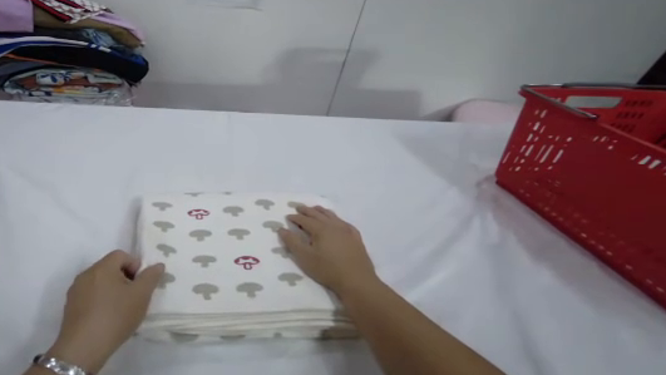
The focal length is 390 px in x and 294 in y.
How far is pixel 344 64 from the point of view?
153.5 centimetres

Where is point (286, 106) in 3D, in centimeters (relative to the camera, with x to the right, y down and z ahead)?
(-18.3, -43.1, 156.1)

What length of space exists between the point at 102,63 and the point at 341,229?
0.832 m

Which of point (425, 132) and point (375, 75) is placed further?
point (375, 75)

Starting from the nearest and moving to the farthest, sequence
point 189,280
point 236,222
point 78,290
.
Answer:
point 78,290, point 189,280, point 236,222

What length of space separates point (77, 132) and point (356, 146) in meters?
0.585

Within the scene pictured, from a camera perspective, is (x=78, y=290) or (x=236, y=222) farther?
(x=236, y=222)

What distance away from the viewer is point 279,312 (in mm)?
444

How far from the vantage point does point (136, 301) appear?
1.121ft

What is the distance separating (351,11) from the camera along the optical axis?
1.367m

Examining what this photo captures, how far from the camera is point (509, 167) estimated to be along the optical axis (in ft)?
2.751

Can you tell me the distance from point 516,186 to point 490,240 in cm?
19.0

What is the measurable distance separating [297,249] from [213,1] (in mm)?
1135

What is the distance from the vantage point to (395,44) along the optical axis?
5.038 feet

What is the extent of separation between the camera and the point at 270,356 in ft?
1.422

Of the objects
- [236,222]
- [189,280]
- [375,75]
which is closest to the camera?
[189,280]

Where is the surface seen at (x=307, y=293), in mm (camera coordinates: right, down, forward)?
(-34, 152, 471)

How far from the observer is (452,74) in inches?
68.84

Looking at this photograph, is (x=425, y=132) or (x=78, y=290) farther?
(x=425, y=132)

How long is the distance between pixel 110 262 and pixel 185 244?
12.2cm

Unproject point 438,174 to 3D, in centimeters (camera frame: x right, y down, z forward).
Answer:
(19.0, -4.0, 85.2)

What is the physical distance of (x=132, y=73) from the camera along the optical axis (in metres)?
0.903

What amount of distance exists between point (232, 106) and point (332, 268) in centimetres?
116.3
